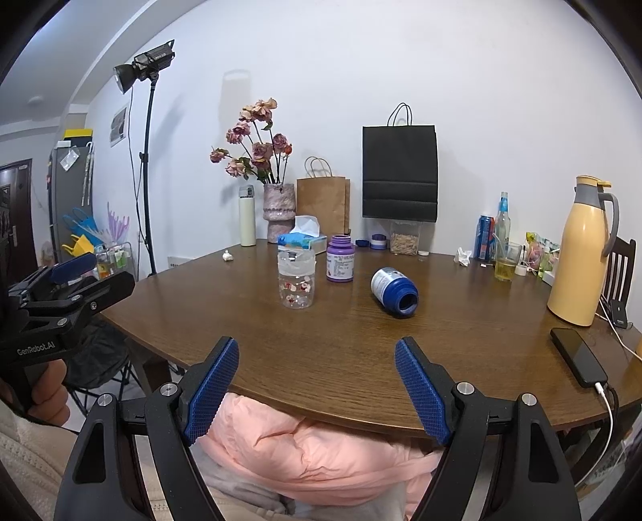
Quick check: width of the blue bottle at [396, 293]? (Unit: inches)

2.5 in.

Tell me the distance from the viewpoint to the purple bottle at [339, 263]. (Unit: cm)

53.0 cm.

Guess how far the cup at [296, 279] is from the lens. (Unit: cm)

39.8 cm.

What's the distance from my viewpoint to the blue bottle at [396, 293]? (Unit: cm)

37.6 cm.

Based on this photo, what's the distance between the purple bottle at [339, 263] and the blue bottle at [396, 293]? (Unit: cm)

17.9 cm.

